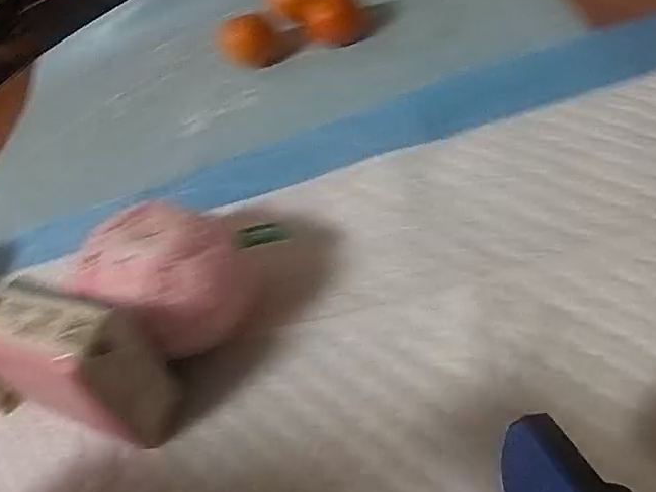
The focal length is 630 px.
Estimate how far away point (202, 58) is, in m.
0.401
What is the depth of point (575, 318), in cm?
16.3
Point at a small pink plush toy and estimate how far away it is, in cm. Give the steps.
Pixel: (171, 265)
Edge pixels: (138, 317), (208, 217)
Span in the image = √((208 - 138)² + (317 - 217)²) = 122 px
Real span ≈ 4.2 cm
Distance = focal length × real span / span in the image = 630 × 4.2 / 122 = 21.7 cm
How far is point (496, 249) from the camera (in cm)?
19.3
